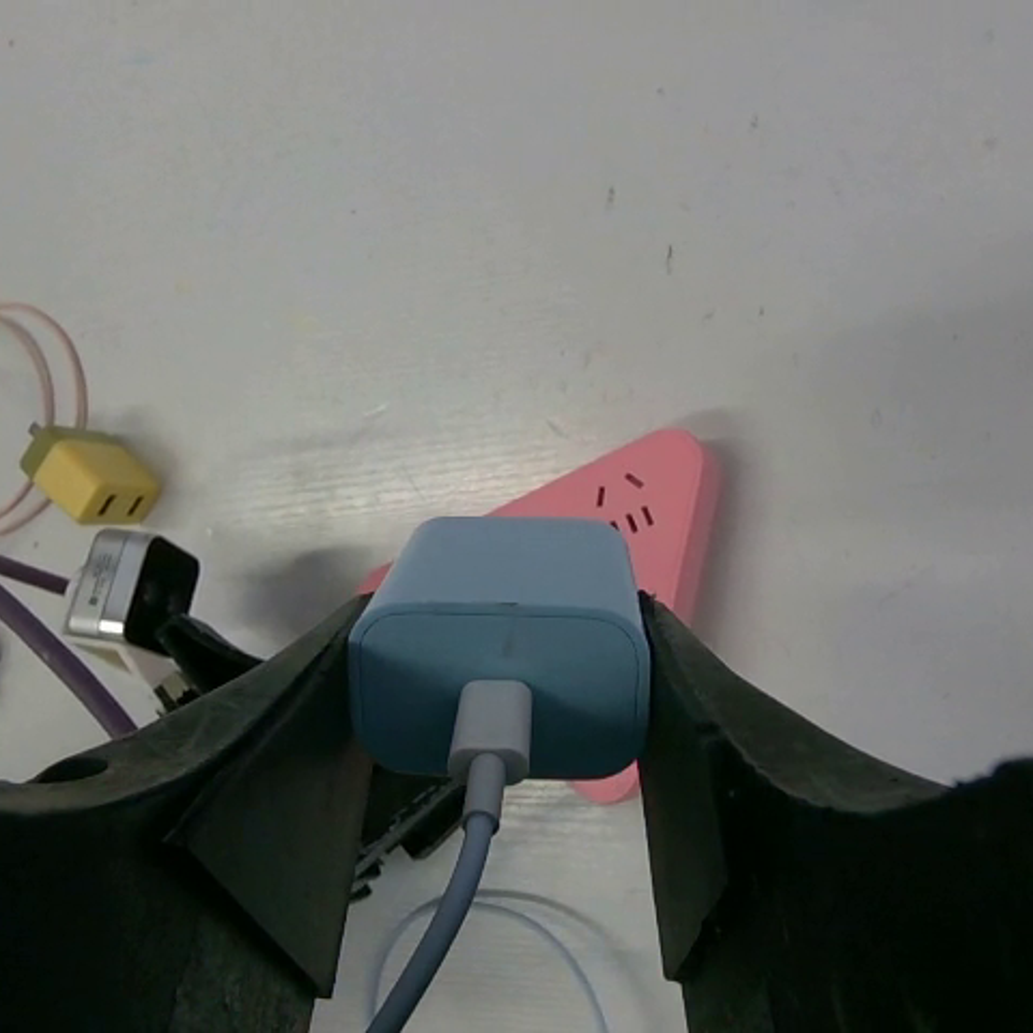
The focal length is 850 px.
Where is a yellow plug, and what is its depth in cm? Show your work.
Pixel: (91, 476)
Endpoints: (36, 426), (143, 520)
Size in pixels = √((143 − 36)² + (520 − 426)²) = 142 px
Real size ≈ 6.2 cm
Depth = focal length × real size ÷ size in pixels = 850 × 6.2 ÷ 142 = 37.1 cm
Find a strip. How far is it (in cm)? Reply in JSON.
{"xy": [659, 506], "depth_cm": 30.1}
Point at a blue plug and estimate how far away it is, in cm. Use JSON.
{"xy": [504, 648], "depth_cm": 11.7}
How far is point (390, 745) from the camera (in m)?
0.121
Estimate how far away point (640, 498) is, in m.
0.305
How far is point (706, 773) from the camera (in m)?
0.078
